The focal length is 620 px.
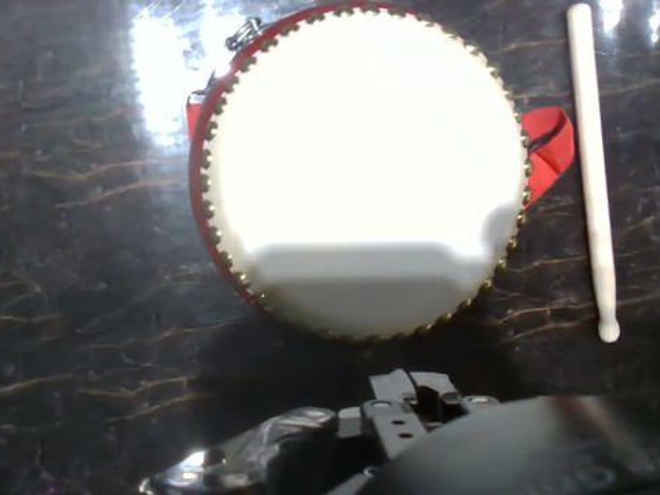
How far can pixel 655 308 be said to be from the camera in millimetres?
459

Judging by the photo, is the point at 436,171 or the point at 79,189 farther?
the point at 79,189

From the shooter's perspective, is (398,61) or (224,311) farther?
(224,311)

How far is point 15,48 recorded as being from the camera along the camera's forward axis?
375 millimetres

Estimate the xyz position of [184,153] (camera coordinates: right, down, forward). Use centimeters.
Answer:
(-9.4, -6.1, 39.9)

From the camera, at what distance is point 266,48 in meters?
0.295

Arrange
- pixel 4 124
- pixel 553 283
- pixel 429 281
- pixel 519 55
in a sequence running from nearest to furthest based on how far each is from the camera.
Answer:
pixel 429 281 → pixel 4 124 → pixel 519 55 → pixel 553 283

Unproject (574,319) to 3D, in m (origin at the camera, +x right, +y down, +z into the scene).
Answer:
(0.173, 0.051, 0.453)

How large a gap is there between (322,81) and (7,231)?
234 millimetres

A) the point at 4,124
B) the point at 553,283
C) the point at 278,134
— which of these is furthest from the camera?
the point at 553,283

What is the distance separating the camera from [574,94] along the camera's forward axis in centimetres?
42.6

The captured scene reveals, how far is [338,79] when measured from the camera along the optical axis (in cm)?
29.5

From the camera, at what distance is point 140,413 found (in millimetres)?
418

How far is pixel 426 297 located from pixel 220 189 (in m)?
0.117

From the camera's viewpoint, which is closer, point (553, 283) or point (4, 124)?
point (4, 124)

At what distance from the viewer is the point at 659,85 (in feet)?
1.427

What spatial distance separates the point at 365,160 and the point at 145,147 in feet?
0.545

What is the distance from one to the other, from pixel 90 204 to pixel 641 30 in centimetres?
38.1

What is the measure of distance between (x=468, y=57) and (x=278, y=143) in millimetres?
101

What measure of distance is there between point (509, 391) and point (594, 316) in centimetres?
8.0

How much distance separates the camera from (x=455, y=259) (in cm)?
31.7

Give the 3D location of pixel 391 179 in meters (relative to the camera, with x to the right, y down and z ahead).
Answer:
(0.030, -0.033, 0.304)

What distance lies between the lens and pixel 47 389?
407mm
